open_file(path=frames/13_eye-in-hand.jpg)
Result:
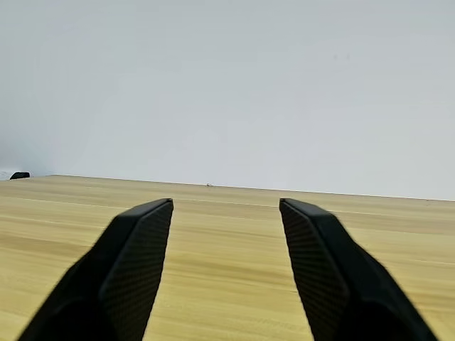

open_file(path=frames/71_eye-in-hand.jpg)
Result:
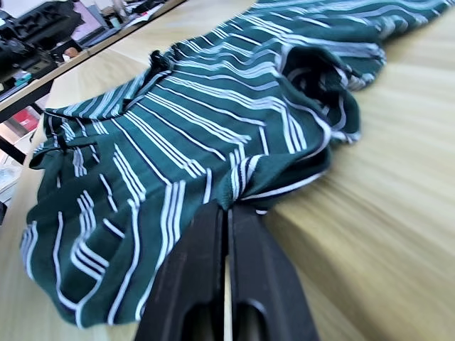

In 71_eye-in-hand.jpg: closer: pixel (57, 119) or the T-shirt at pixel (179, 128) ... The T-shirt at pixel (179, 128).
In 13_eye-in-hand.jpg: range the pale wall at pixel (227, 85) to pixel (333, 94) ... 12.4 inches.
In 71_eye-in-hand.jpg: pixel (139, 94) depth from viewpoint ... 11.4 inches.
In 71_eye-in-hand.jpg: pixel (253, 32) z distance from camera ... 9.7 inches.
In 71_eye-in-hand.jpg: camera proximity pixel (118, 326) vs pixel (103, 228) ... Pixel (118, 326).
